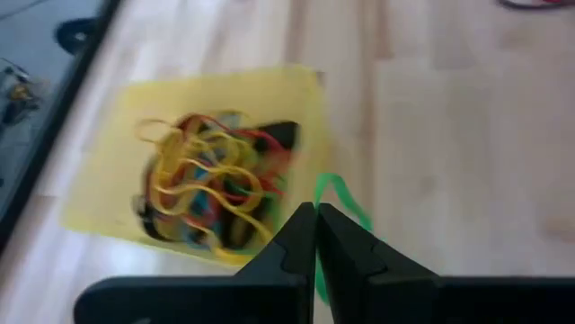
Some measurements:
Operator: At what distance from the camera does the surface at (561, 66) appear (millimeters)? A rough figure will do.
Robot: 187 mm, roughly.
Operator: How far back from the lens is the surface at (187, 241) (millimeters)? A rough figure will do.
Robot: I'd estimate 211 mm.
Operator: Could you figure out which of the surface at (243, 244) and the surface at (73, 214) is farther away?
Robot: The surface at (73, 214) lies farther out.
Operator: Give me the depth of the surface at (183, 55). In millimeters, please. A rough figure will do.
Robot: The camera is 347 mm from the surface at (183, 55).
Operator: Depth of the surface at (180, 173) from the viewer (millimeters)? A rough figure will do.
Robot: It's roughly 213 mm from the lens.
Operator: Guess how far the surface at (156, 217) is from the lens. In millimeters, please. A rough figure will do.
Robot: 218 mm or so.
